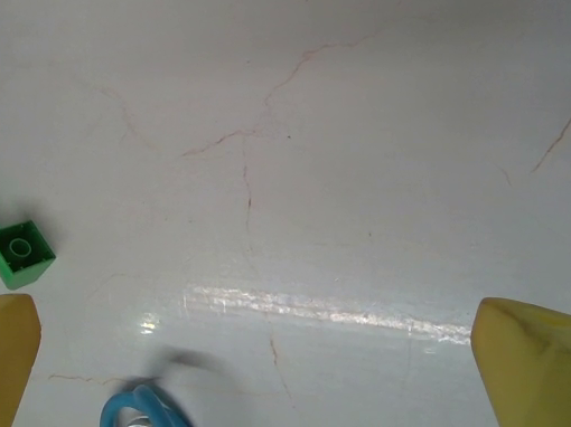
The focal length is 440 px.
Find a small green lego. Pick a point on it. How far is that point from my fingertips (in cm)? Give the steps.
Where the fingertips would meet: at (256, 318), depth: about 9.4 cm
Small green lego: at (17, 249), depth: about 27.1 cm
Ahead = object depth - fingertip depth = 27.1 - 9.4 = 17.7 cm
Right of the fingertips: about -14.6 cm
Down from the fingertips: about 2.2 cm
Distance = sqrt(ahead^2 + right^2 + down^2) = sqrt(17.7^2 + (-14.6)^2 + 2.2^2) = 23.0 cm
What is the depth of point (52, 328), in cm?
28.8
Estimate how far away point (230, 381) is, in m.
0.235
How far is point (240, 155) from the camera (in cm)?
21.8
